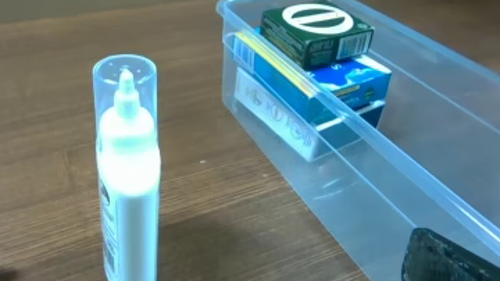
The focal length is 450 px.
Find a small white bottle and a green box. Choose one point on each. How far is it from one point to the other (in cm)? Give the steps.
Small white bottle: at (125, 74), depth ≈ 20.3 cm
Green box: at (320, 35), depth ≈ 33.7 cm
Difference in the image plane ≈ 13.1 cm
Depth difference = 33.7 − 20.3 = 13.4 cm
Distance = √(difference in the image plane² + depth difference²) = √(13.1² + 13.4²) = 18.7 cm
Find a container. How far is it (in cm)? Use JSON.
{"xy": [481, 166], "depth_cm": 32.8}
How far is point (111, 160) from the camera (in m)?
0.21
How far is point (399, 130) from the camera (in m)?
0.39
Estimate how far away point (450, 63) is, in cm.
33.0
